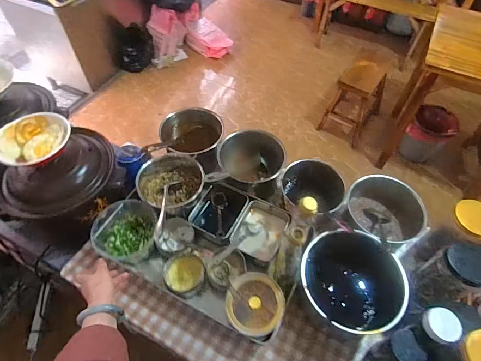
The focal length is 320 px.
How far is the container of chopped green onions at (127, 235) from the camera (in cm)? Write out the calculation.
Edge pixels: (90, 231), (154, 231)
Physical size ≈ 14.5 cm
Apparent size = 154 - 90 = 64 px
Depth = focal length · physical size / apparent size = 320 · 14.5 / 64 = 72.5 cm
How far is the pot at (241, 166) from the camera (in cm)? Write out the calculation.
Edge pixels: (216, 149), (282, 169)
Physical size ≈ 17.7 cm
Apparent size = √((282 - 216)² + (169 - 149)²) = 69 px
Depth = focal length · physical size / apparent size = 320 · 17.7 / 69 = 82.1 cm
